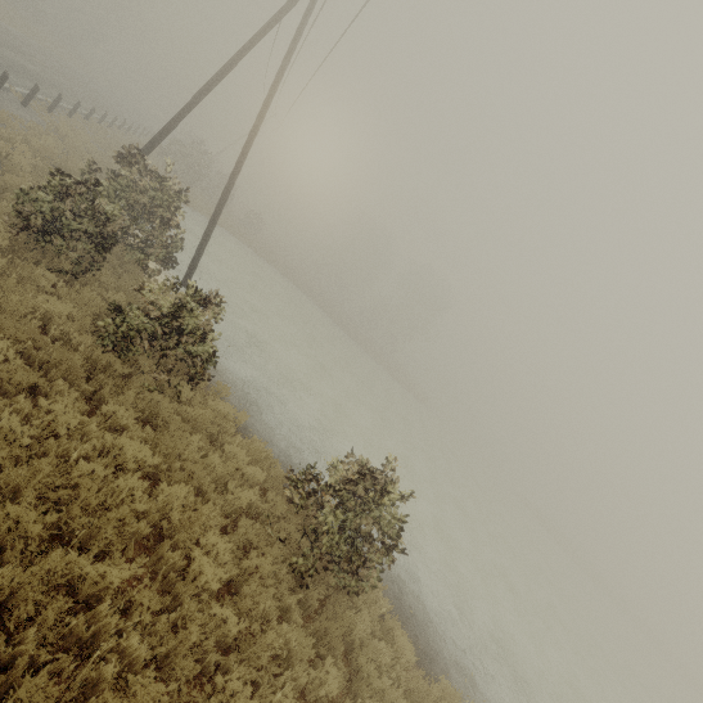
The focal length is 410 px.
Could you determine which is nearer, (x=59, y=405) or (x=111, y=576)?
(x=111, y=576)

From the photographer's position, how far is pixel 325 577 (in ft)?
24.3

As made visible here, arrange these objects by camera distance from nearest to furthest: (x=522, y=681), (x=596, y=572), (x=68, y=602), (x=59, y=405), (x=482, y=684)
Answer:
(x=68, y=602)
(x=59, y=405)
(x=482, y=684)
(x=522, y=681)
(x=596, y=572)

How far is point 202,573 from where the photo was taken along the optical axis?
5.62 m

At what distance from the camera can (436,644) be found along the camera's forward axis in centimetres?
952

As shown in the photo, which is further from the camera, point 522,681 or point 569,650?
point 569,650

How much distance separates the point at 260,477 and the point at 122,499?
2.38 meters

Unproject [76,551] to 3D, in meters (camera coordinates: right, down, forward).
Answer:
(-3.23, 2.37, 4.90)

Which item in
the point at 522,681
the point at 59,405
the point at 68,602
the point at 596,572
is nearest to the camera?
the point at 68,602

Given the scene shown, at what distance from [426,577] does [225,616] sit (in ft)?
29.0

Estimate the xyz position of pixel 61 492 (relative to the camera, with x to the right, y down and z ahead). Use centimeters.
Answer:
(-335, 164, 484)

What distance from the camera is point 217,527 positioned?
21.8ft

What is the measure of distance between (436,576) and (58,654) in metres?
11.6

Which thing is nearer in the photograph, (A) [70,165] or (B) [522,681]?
(B) [522,681]

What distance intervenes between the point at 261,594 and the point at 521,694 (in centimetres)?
987

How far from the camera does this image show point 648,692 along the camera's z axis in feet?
86.4

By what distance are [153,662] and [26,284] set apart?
276 inches

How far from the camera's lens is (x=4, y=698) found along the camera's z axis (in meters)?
3.45

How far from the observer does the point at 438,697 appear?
739 centimetres
